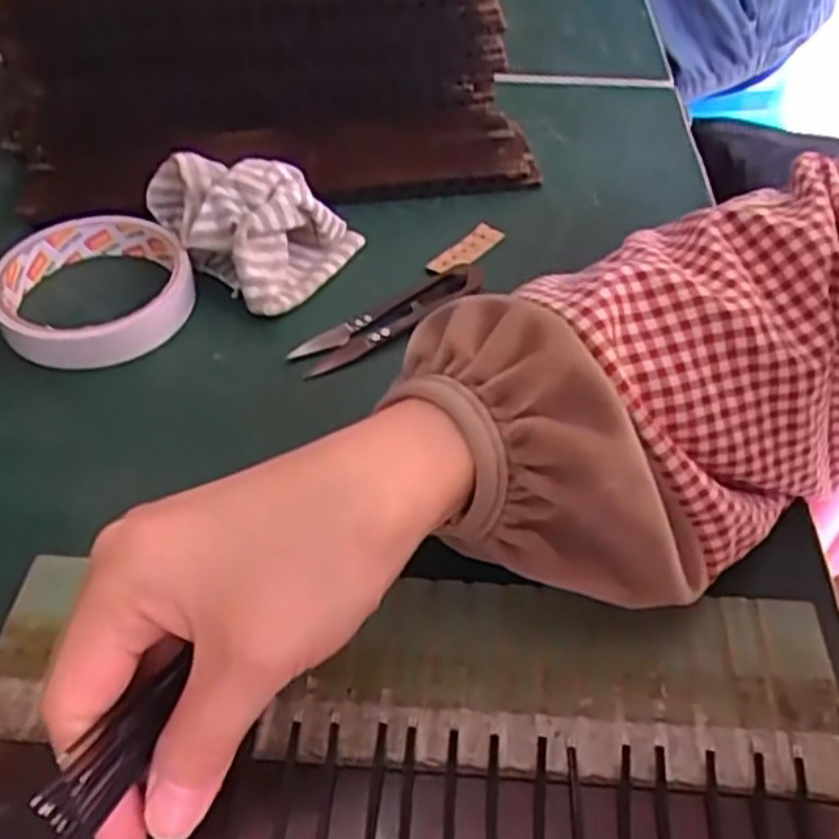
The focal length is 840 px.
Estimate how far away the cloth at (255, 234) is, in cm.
41.5
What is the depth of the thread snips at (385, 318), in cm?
38.5
